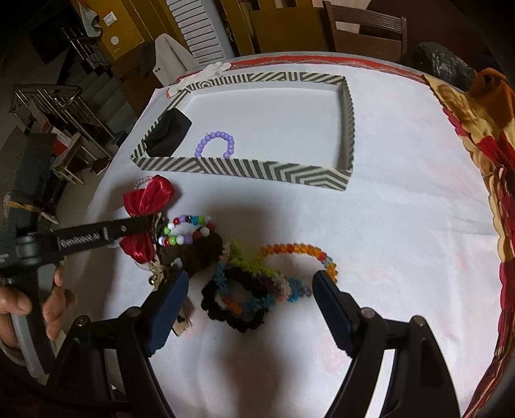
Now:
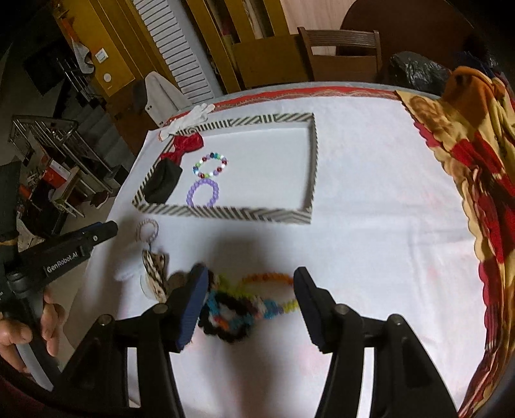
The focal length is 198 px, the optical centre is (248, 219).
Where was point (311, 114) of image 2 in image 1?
[342, 77]
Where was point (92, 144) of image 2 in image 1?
[95, 110]
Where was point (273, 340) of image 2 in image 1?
[295, 328]
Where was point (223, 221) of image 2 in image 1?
[239, 179]
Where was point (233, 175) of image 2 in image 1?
[252, 130]
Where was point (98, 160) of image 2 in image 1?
[100, 125]
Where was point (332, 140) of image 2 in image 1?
[363, 107]
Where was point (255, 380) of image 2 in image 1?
[269, 375]
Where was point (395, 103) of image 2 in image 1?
[423, 86]
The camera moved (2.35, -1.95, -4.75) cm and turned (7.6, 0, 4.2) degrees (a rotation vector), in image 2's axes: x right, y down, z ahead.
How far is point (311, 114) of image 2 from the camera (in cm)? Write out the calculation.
Same point in image 1: (342, 77)
Lens distortion: too large to triangulate
Depth: about 32.5 cm
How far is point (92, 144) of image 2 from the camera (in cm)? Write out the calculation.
Same point in image 1: (95, 110)
Lens distortion: too large to triangulate
Depth: about 188.0 cm
